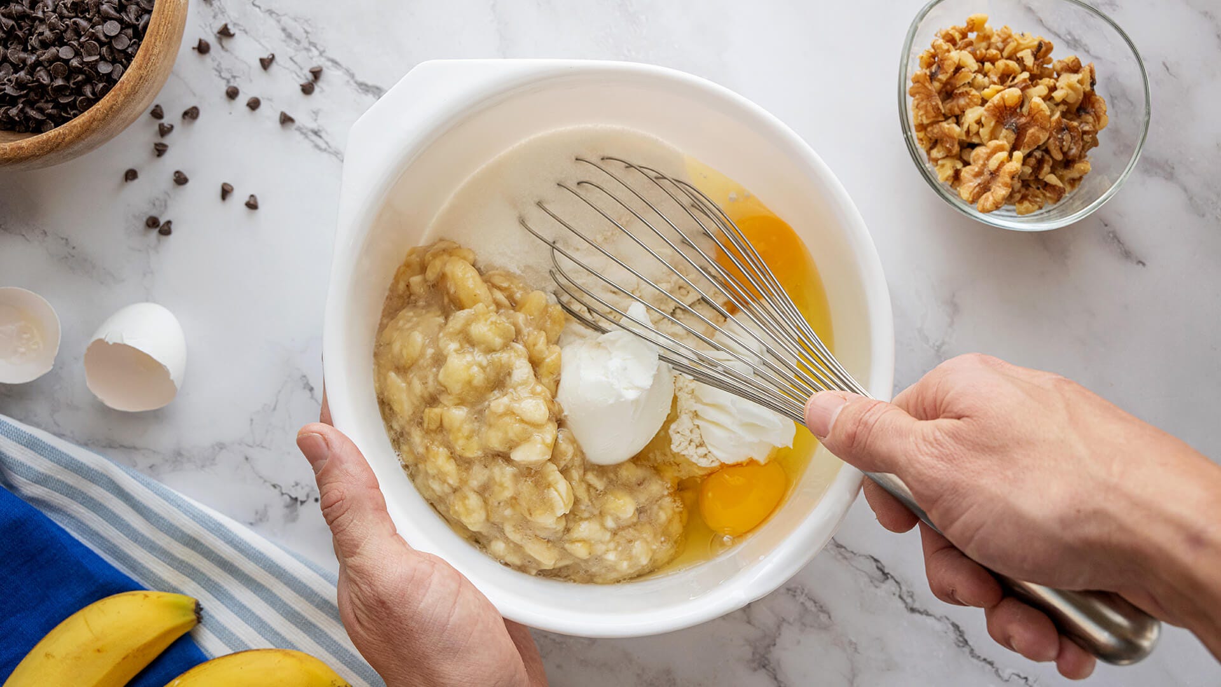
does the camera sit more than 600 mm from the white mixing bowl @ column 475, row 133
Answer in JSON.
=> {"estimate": false}
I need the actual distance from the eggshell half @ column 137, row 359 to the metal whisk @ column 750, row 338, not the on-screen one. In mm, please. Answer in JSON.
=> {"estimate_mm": 273}
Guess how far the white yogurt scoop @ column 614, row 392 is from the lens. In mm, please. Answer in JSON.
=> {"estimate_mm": 382}
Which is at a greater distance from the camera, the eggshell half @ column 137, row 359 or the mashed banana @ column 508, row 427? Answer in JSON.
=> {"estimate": "eggshell half"}
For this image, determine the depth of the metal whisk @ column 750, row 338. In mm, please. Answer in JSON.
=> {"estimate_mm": 408}
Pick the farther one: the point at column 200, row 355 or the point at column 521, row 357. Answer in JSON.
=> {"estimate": "point at column 200, row 355"}
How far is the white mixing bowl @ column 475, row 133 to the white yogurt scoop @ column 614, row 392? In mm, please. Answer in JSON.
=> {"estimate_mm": 123}
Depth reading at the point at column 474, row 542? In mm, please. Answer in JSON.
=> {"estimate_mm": 397}
